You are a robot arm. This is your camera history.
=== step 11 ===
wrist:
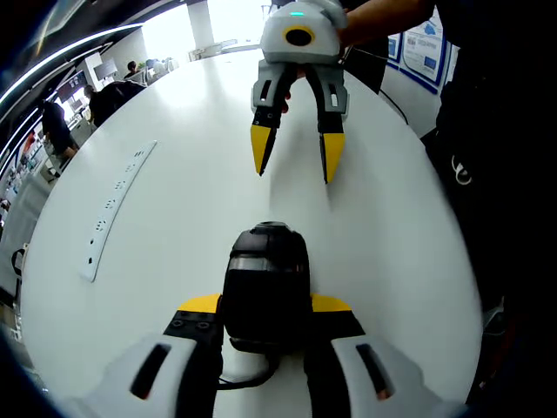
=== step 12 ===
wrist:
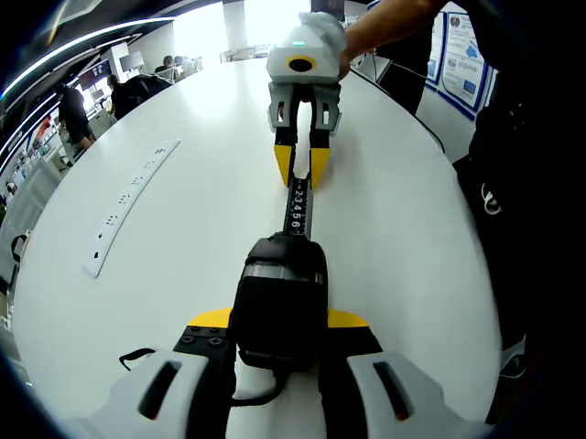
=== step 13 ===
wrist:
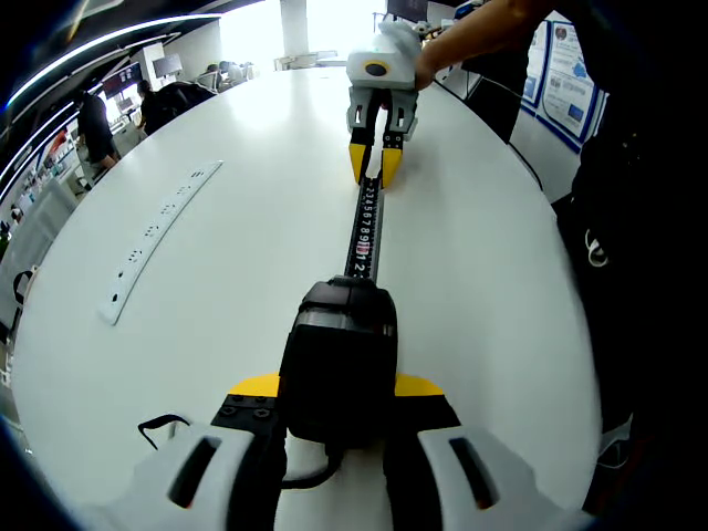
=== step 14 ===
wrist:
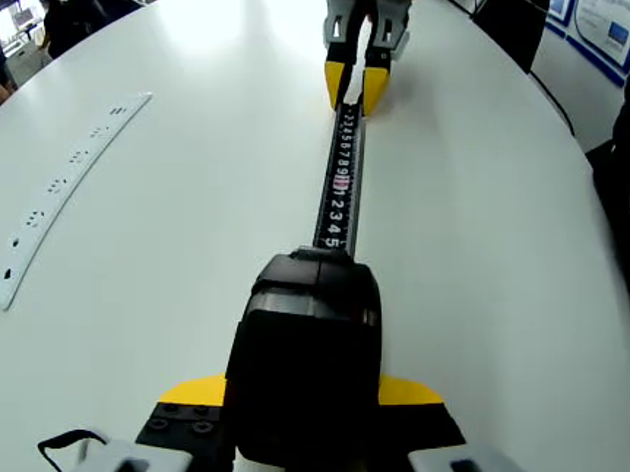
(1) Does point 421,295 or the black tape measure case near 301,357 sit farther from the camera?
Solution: point 421,295
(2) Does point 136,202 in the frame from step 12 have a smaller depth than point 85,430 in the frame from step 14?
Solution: No.
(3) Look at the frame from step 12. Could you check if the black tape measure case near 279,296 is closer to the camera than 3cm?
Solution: No.
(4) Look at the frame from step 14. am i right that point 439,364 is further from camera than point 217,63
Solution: No.
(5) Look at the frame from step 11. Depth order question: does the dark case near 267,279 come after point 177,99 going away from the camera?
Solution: No.
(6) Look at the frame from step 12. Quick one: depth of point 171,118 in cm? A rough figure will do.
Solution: 41
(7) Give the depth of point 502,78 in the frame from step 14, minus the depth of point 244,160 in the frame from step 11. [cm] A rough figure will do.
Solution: 14
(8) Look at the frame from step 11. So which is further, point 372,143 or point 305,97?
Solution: point 305,97
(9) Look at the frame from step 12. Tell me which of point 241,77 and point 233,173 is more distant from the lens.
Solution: point 241,77
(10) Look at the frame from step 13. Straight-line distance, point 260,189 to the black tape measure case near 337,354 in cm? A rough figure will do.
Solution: 25
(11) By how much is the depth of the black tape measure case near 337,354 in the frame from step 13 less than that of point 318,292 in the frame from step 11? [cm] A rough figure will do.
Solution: 7
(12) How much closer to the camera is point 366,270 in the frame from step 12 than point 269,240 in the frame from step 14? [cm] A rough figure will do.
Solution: 3
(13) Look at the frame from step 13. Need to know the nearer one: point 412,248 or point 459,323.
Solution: point 459,323
